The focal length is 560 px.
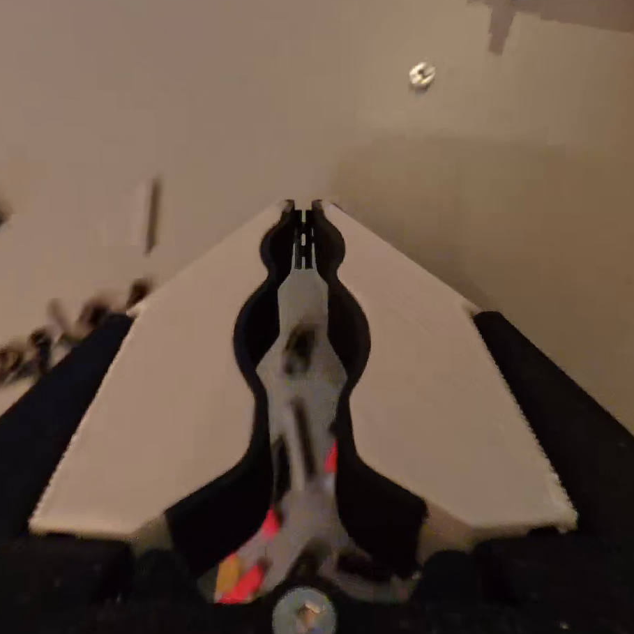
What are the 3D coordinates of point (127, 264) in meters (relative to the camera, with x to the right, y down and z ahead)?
(-0.060, -0.018, 0.177)

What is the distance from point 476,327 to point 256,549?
0.111 metres

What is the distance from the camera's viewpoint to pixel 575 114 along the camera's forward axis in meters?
0.181

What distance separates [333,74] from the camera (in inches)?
7.14

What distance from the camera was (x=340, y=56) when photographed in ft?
0.596

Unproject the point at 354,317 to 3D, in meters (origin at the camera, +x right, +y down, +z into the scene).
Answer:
(0.006, 0.000, 0.099)

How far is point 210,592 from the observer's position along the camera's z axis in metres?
0.167

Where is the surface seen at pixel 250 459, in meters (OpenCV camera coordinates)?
(-0.009, 0.018, 0.073)

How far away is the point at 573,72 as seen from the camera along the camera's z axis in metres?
0.182

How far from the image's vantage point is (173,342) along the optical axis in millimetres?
90

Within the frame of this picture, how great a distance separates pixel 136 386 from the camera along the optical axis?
0.271ft

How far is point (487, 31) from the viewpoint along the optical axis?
18.3cm

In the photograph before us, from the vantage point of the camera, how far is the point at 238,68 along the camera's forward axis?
0.595 feet
